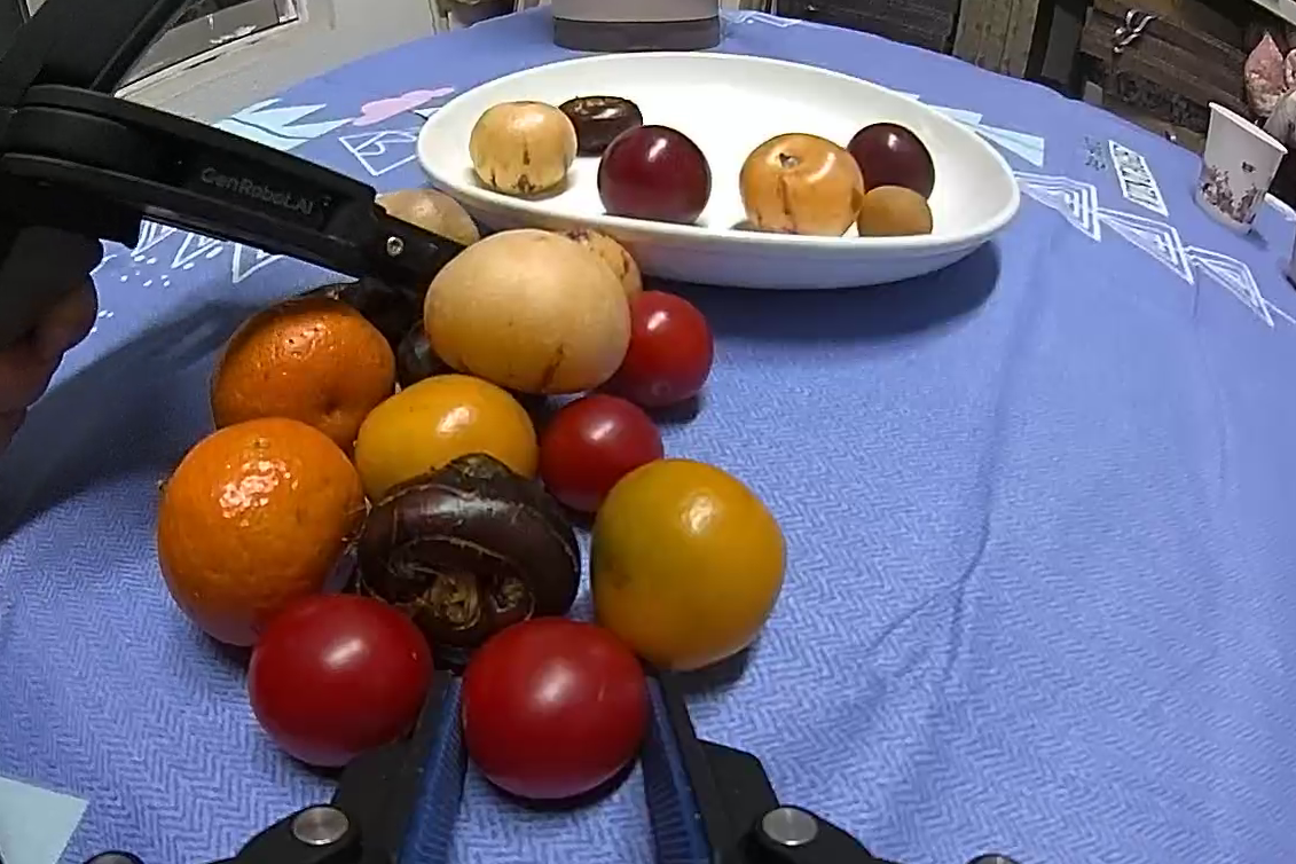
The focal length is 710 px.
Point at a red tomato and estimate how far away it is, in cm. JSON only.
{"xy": [555, 701], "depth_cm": 10.3}
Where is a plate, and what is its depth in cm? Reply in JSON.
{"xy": [722, 264], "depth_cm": 19.0}
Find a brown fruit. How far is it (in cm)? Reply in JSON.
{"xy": [471, 552], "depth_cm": 11.9}
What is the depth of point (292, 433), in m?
0.13
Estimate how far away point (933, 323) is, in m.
0.21
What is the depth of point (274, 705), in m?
0.10
